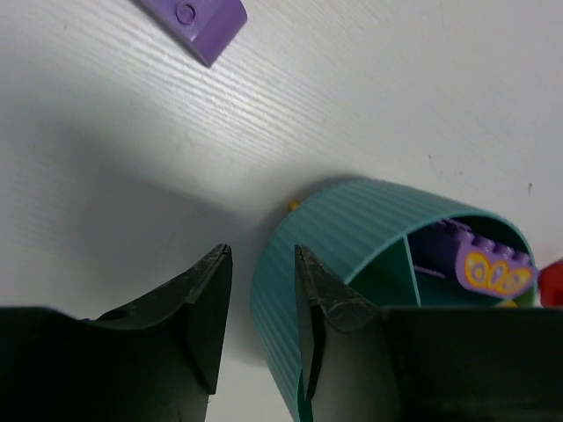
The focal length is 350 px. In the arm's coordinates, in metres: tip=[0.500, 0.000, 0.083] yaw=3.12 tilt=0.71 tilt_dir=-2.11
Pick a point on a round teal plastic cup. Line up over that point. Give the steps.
Round teal plastic cup: pixel (354, 224)
Going straight down, the gripper lands at: (222, 212)
Error right in the picture: about 0.050 m
Error up in the picture: about 0.005 m (as if seen from straight overhead; perspective puts the point's pixel below the landing spot)
Picture right, in the arm's axes = (cos(yaw), sin(yaw)) = (cos(3.12), sin(3.12)) = (-1.000, 0.022)
Picture up, in the arm's axes = (-sin(yaw), cos(yaw)) = (-0.022, -1.000)
Move = error right * picture right + error up * picture up = 0.050 * (-1.000, 0.022) + 0.005 * (-0.022, -1.000) = (-0.050, -0.004) m
Goal = tip + move = (0.500, 0.000) + (-0.050, -0.004) = (0.450, -0.004) m
Distance to move = sqrt((-0.050)^2 + (-0.004)^2) = 0.050 m
Lined up before moving (within 0.02 m)? 0.050 >= 0.02, so no
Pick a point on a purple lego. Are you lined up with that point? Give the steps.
Purple lego: pixel (204, 25)
Going straight down, the gripper lands at: (222, 212)
Error right in the picture: about -0.011 m
Error up in the picture: about 0.097 m
Picture right, in the arm's axes = (cos(yaw), sin(yaw)) = (cos(3.12), sin(3.12)) = (-1.000, 0.022)
Picture up, in the arm's axes = (-sin(yaw), cos(yaw)) = (-0.022, -1.000)
Move = error right * picture right + error up * picture up = -0.011 * (-1.000, 0.022) + 0.097 * (-0.022, -1.000) = (0.009, -0.097) m
Goal = tip + move = (0.500, 0.000) + (0.009, -0.097) = (0.509, -0.097) m
Distance to move = sqrt(0.009^2 + (-0.097)^2) = 0.097 m
Lined up (within 0.02 m)? 0.097 >= 0.02, so no
